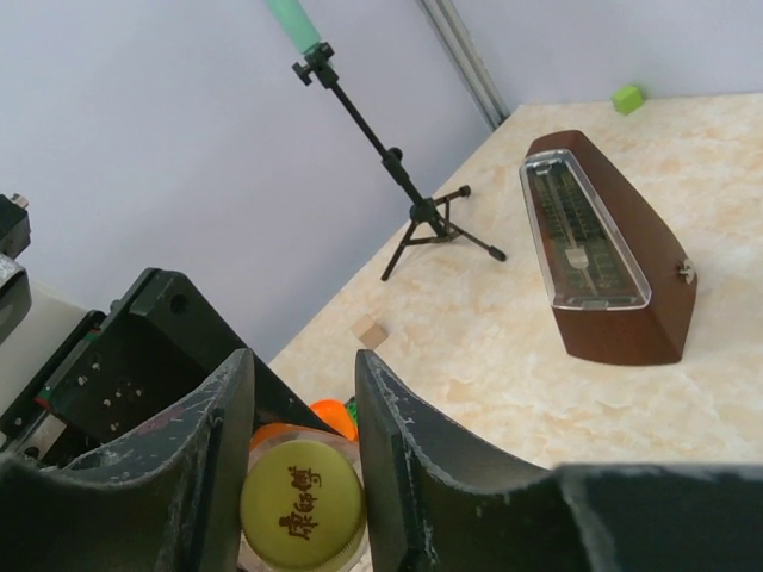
If the arm was aimed at the yellow cap seen at (303, 497) but stopped at the metronome, on which side of its target did it miss, right or left? Right
In normalised coordinates running from -1 at the left edge to +1 at the right edge, is the metronome's horizontal coordinate positive or negative? Positive
Suppose someone insists the yellow cap seen at (303, 497) is not farther from the camera than the metronome. Are they right or wrong? Right
